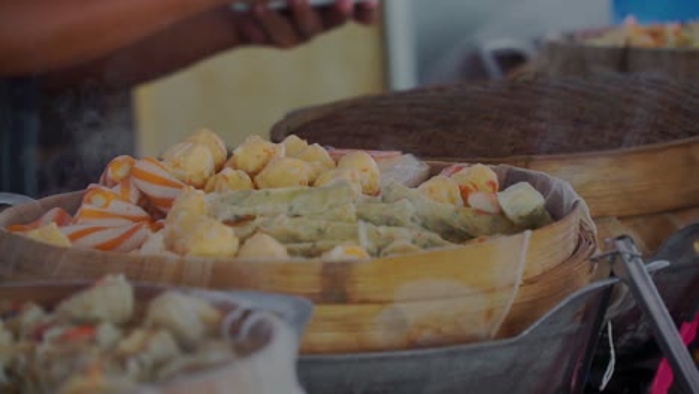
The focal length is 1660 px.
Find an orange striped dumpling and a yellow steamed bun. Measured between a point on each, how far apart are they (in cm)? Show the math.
Orange striped dumpling: pixel (108, 236), depth ≈ 141.3 cm
Yellow steamed bun: pixel (284, 173), depth ≈ 146.2 cm
Difference across the image ≈ 15.7 cm
Depth difference = 146.2 - 141.3 = 4.9 cm
Distance = sqrt(difference across the image^2 + depth difference^2) = sqrt(15.7^2 + 4.9^2) = 16.4 cm
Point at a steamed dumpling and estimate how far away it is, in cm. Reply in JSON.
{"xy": [100, 302], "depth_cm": 114.2}
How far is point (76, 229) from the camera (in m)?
1.415
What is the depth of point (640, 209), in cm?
176.7
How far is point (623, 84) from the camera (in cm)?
213.9
